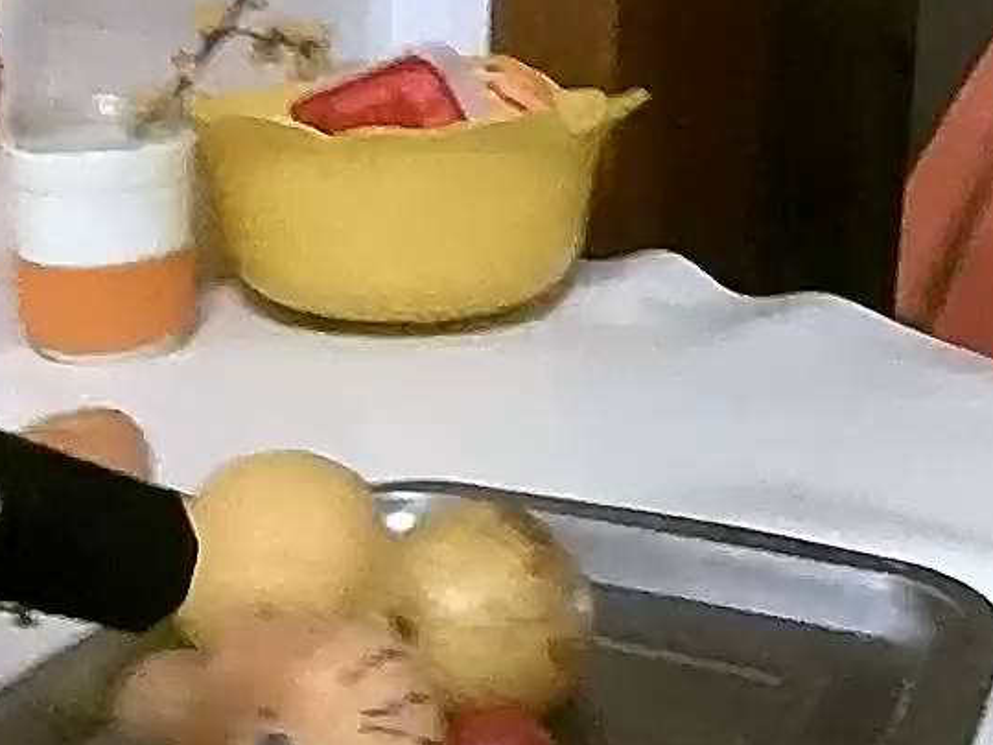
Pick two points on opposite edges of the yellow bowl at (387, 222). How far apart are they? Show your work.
Actual size ≈ 16.5 cm
Edges: (215, 204), (589, 209)
Size in the image = √((589 - 215)² + (209 - 204)²) = 374 px
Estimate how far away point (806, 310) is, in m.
0.66
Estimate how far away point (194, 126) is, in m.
0.55
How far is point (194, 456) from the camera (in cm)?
46.4
